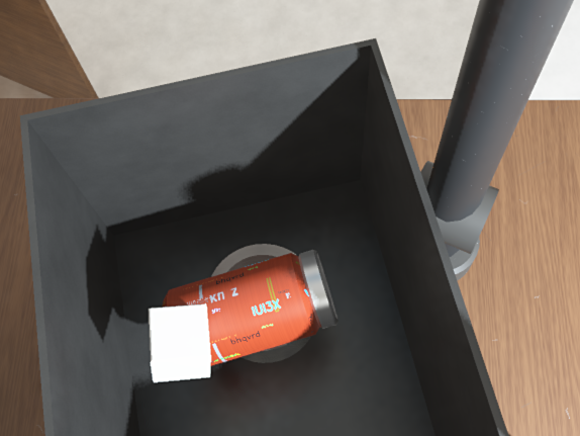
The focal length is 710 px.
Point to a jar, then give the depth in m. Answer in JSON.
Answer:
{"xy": [261, 304], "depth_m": 0.542}

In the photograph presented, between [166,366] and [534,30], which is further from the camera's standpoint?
[166,366]

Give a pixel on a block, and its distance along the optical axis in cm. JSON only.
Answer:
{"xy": [179, 342], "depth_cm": 49.3}

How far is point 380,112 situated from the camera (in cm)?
53.4

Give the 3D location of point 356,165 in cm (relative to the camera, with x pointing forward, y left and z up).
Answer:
(68.1, -6.3, 5.0)

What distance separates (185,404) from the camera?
2.079ft

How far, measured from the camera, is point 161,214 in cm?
68.5

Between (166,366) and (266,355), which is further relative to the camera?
(266,355)

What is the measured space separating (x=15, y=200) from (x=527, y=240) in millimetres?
510

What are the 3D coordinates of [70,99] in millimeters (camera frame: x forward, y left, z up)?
(773, 238, 128)

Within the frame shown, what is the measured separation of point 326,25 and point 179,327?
4.701 ft

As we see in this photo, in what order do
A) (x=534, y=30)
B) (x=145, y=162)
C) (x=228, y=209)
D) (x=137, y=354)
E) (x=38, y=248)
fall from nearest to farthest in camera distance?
(x=534, y=30) < (x=38, y=248) < (x=145, y=162) < (x=137, y=354) < (x=228, y=209)

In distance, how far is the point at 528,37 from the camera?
35.4 centimetres

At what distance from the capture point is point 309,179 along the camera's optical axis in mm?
686

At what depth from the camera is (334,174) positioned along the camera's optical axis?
689 mm

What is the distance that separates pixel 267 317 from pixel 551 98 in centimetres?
135.6

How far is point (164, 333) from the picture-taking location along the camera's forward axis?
0.49m

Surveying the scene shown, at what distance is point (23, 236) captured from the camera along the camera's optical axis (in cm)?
71.1

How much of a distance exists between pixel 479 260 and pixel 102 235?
0.35 m
